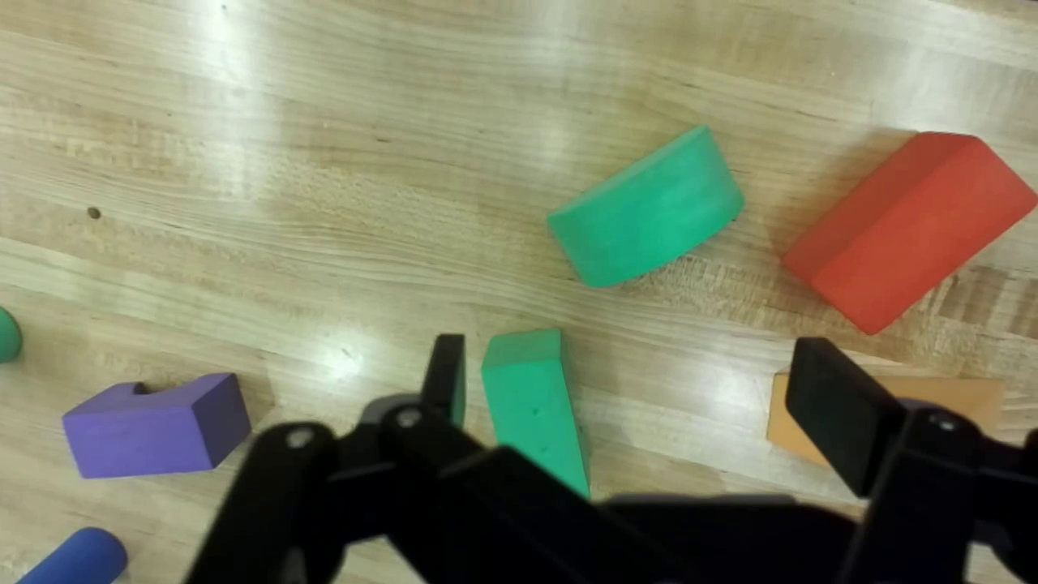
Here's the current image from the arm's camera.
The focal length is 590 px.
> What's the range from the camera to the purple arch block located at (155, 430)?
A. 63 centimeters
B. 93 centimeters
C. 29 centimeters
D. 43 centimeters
C
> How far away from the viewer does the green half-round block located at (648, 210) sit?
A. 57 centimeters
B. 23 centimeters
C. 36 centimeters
B
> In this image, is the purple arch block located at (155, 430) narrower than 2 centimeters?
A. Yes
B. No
B
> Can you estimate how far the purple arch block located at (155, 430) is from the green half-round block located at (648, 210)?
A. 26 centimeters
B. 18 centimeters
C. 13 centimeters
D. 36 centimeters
A
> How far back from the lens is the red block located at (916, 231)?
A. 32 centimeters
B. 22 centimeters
B
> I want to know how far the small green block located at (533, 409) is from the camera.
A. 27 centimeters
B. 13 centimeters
A
